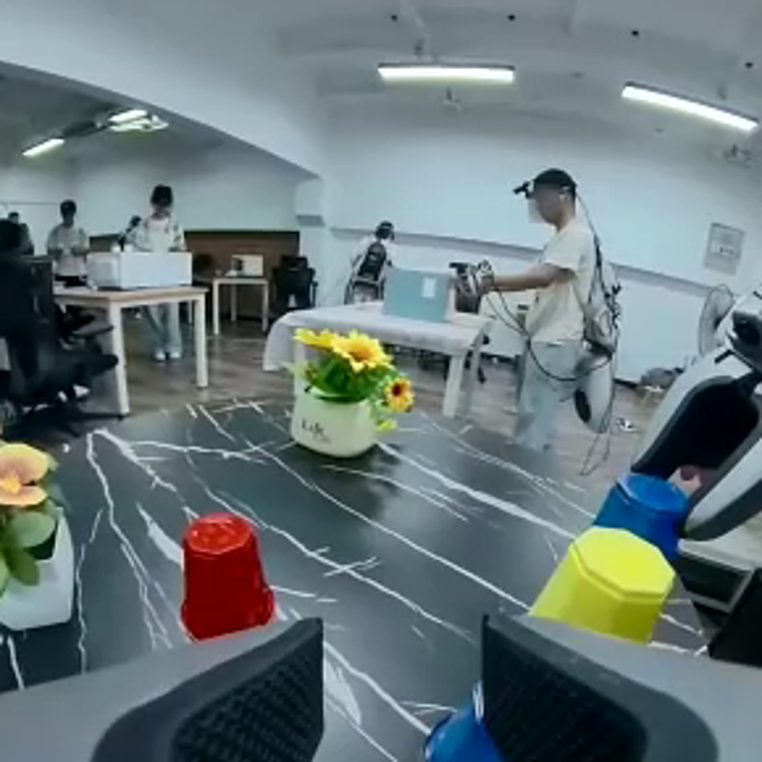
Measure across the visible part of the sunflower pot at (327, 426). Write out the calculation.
Physical span: about 12.5 cm
Edge pixels: (292, 417), (377, 433)
Span in the image = sqrt((377 - 292)^2 + (433 - 417)^2) = 86 px
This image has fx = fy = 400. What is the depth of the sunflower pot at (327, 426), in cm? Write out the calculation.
Depth = focal length * physical span / span in the image = 400 * 12.5 / 86 = 58.1 cm
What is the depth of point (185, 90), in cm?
244.0
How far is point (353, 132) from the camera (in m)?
4.321
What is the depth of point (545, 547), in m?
0.421
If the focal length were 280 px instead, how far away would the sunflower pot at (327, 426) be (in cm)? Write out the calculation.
Depth = focal length * physical span / span in the image = 280 * 12.5 / 86 = 40.7 cm
